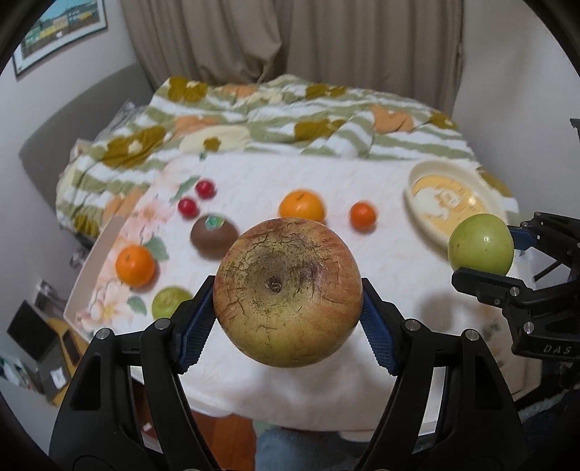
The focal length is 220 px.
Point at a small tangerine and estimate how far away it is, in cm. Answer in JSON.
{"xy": [363, 216], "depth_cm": 26.6}
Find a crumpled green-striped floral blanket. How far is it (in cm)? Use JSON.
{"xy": [290, 120], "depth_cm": 80.7}
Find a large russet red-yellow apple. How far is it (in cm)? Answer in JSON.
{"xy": [287, 292], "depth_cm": 8.1}
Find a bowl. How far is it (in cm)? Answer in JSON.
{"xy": [417, 174], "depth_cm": 32.3}
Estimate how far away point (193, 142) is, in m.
0.751
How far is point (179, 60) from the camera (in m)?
1.094
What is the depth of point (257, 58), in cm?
104.6
